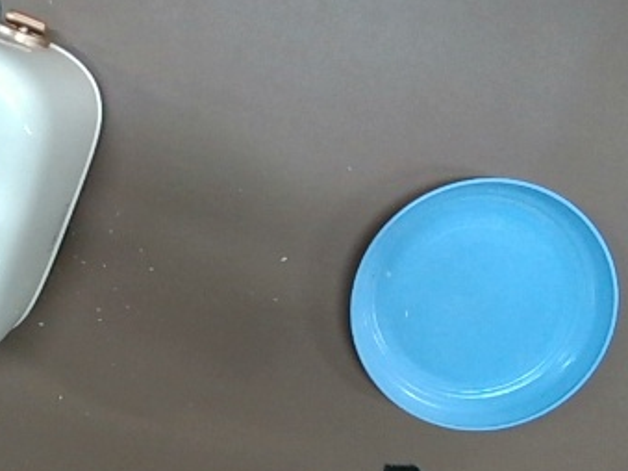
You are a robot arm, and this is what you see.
Starting at the middle of the photo, does the path to the blue plate at 486,297 head away from or towards the left border?
away from
To set a cup down right next to the blue plate at 486,297, which side of the image should it go on, right or left?
right
